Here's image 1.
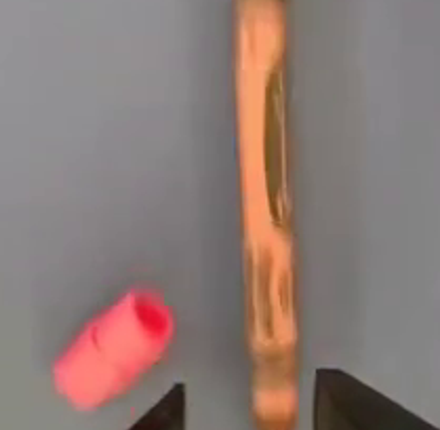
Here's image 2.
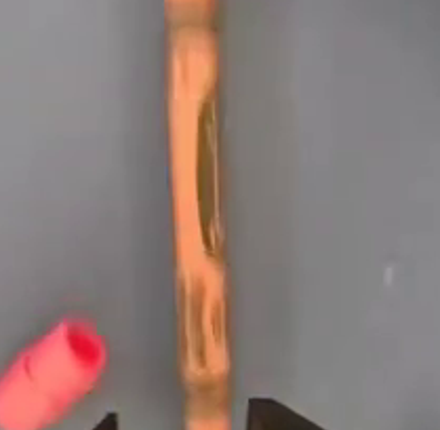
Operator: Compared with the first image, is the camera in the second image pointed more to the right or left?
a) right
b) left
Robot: a)
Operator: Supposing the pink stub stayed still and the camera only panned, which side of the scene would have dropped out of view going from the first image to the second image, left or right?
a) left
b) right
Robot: a)
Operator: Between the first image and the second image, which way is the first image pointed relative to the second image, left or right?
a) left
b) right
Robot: a)
